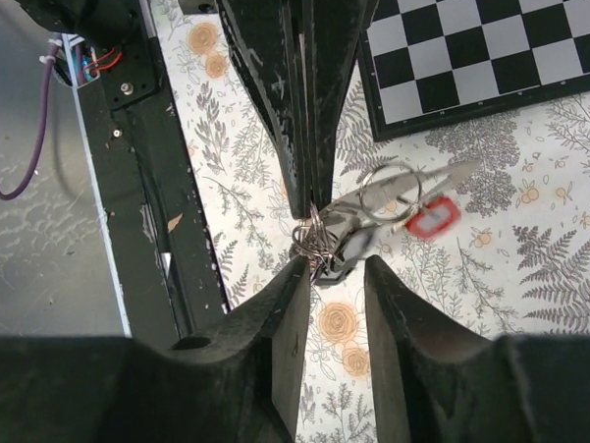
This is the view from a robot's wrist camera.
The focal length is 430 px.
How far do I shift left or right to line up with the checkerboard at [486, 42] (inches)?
That's 5.5 in to the right.
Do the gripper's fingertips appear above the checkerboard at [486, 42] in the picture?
No.
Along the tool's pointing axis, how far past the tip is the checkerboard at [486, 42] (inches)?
About 11.7 in.
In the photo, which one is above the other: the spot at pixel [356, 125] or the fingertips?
In the photo, the spot at pixel [356, 125] is above the fingertips.
